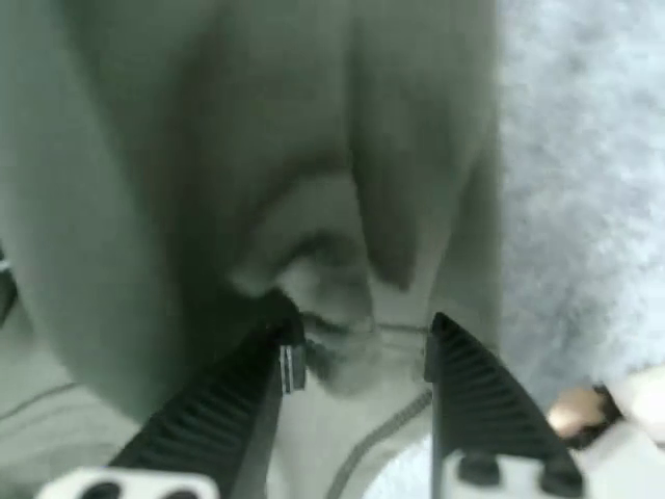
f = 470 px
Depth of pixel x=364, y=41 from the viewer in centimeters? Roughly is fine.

11

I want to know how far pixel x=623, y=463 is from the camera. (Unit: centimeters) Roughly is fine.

17

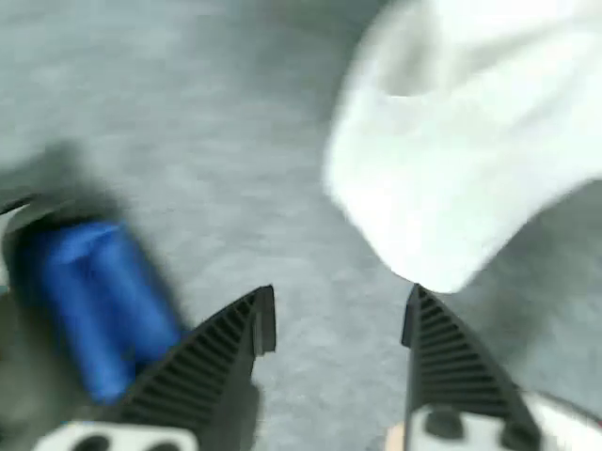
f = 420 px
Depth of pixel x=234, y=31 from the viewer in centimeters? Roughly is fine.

19

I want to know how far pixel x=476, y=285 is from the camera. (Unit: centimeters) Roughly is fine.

22

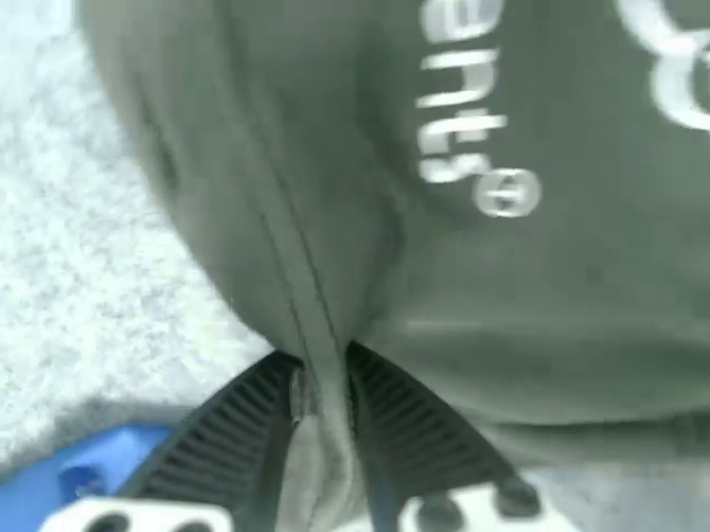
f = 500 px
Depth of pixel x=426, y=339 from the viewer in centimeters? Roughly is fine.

14

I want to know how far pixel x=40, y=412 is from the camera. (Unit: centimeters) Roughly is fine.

16

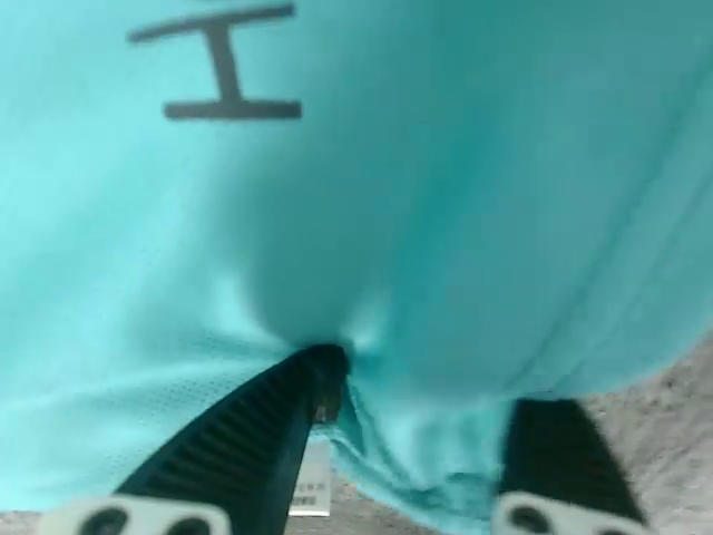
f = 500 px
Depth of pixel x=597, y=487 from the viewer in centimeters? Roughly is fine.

8

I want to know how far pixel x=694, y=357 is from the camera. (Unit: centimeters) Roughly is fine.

13

